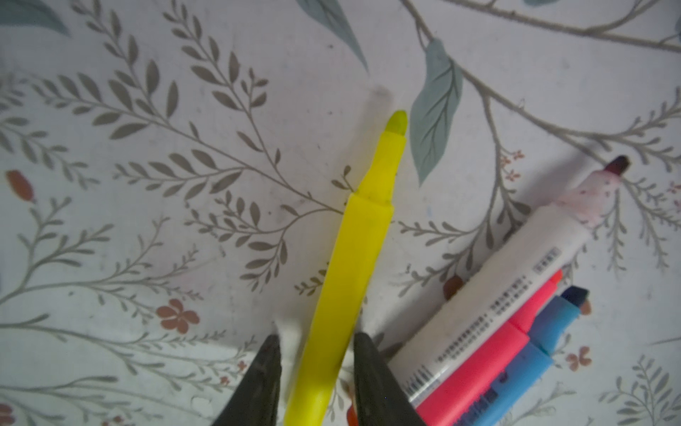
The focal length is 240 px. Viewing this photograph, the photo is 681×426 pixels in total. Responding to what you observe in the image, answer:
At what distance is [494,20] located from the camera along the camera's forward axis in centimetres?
7.2

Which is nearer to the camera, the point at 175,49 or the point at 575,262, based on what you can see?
the point at 175,49

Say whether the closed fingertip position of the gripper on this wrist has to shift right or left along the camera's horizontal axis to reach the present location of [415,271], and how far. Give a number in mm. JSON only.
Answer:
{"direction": "right", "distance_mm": 37}

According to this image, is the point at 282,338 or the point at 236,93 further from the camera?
the point at 282,338

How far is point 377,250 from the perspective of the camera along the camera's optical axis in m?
0.08

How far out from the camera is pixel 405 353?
0.09m

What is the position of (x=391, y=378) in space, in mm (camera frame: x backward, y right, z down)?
(-68, 20, 45)

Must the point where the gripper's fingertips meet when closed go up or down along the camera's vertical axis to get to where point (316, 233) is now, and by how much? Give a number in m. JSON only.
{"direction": "up", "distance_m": 0.043}

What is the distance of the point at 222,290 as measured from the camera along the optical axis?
90mm

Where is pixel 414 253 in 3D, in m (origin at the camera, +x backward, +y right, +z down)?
(-0.089, 0.035, 0.015)

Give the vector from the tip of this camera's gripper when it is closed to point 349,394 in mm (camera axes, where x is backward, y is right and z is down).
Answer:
(-10, 14, 25)

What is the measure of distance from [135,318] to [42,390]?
53 mm

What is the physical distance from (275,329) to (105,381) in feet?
0.24

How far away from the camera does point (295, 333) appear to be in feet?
0.32

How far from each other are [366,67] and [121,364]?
0.14 meters

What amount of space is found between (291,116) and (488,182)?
0.235ft

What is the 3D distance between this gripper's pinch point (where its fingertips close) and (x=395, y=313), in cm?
3.3

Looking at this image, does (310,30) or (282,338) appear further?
(282,338)

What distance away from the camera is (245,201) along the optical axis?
0.08 m

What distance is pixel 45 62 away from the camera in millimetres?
69

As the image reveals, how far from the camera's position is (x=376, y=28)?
0.233ft

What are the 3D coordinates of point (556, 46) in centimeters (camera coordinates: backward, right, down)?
(-7.4, 7.4, -4.8)

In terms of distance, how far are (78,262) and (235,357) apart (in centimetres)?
6.6

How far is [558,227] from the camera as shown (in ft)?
0.25

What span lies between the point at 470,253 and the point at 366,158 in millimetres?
53
